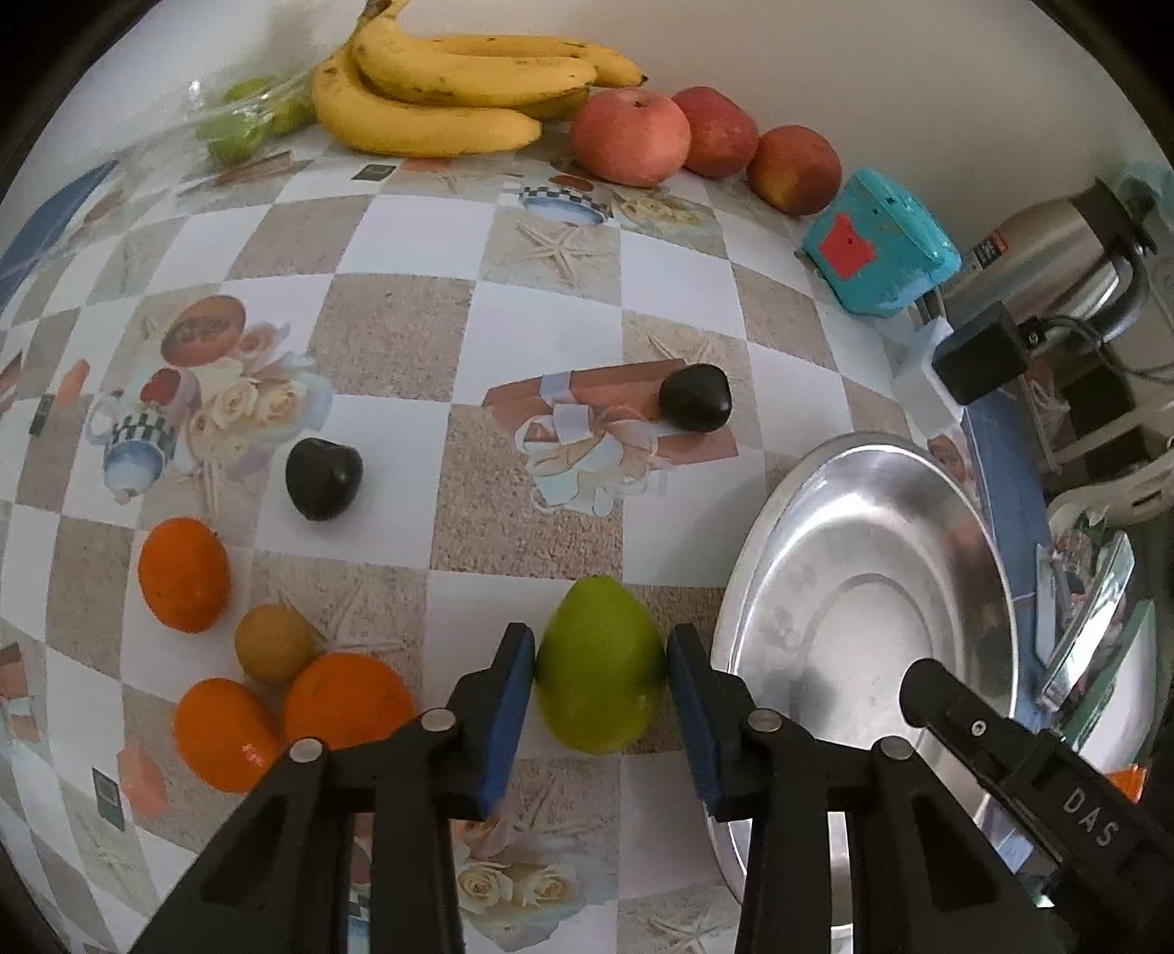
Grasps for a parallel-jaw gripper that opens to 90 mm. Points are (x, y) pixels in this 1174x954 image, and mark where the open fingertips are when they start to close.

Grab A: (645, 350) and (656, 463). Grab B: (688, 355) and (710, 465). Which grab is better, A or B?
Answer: B

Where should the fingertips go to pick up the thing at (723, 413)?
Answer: [[643, 366], [732, 451]]

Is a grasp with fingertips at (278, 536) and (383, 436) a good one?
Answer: Yes

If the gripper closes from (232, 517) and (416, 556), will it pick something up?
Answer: No

